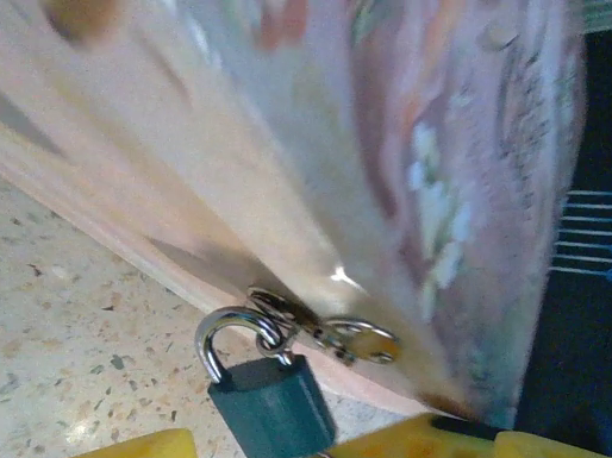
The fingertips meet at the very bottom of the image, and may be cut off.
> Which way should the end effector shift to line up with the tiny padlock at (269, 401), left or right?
Left
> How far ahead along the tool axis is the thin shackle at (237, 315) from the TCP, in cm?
Roughly 1.8 cm
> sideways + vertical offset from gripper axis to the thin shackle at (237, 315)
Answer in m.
Left 0.023 m; up 0.021 m
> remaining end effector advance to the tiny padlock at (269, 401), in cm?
Roughly 1.3 cm
